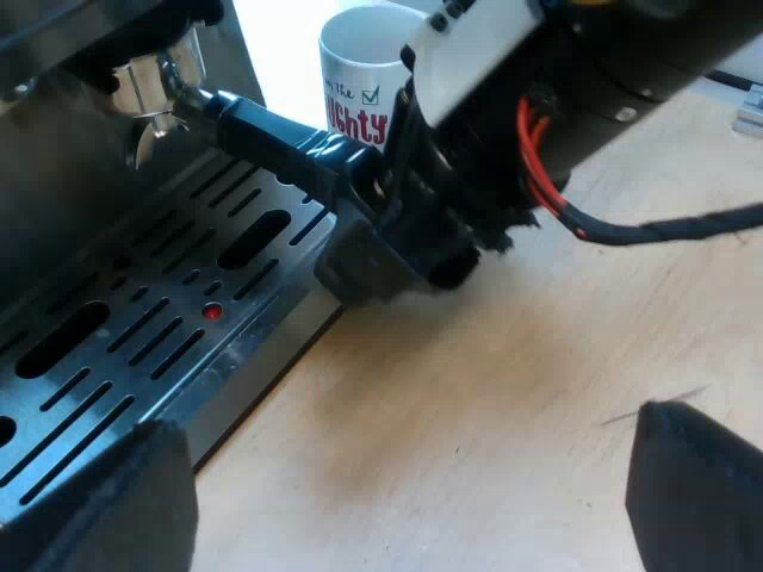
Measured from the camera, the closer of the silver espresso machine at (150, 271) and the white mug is the silver espresso machine.
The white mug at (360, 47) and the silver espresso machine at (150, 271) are 240 millimeters apart.
